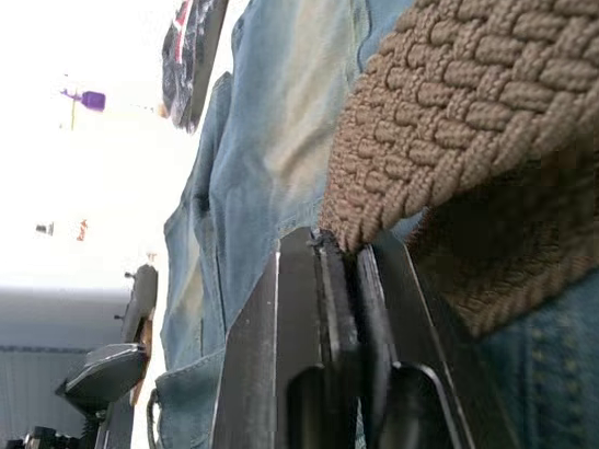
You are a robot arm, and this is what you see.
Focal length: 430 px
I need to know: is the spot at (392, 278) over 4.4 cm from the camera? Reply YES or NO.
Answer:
YES
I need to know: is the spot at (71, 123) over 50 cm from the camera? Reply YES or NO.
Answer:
YES
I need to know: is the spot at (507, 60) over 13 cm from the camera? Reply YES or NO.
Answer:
NO
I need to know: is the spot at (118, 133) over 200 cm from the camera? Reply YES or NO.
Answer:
NO
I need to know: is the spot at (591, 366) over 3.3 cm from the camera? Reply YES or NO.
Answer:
YES
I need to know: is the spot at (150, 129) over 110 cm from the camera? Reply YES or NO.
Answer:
NO
